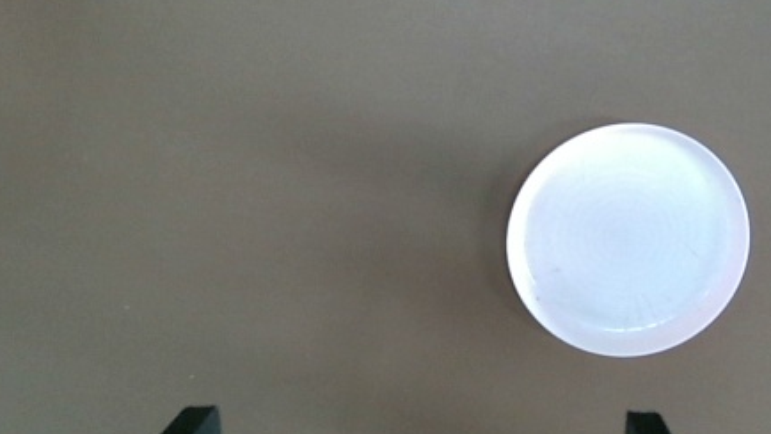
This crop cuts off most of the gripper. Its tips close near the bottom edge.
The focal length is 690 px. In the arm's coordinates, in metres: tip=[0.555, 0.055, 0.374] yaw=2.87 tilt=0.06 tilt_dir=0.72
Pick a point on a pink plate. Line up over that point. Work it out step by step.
Pink plate: at (627, 239)
Going straight down, the gripper lands at: (472, 172)
Gap right in the image ≈ 0.121 m
Gap up in the image ≈ -0.054 m
Image right, in the arm's axes = (cos(yaw), sin(yaw)) = (cos(2.87), sin(2.87)) = (-0.963, 0.268)
Image up, in the arm's axes = (-sin(yaw), cos(yaw)) = (-0.268, -0.963)
Move = gap right × image right + gap up × image up = 0.121 × (-0.963, 0.268) + (-0.054) × (-0.268, -0.963) = (-0.102, 0.084) m
Goal = tip + move = (0.555, 0.055) + (-0.102, 0.084) = (0.453, 0.139) m
Length of the move = √((-0.102)² + 0.084²) = 0.132 m
Lined up to begin with (within 0.02 m)? 0.132 ≥ 0.02, so no
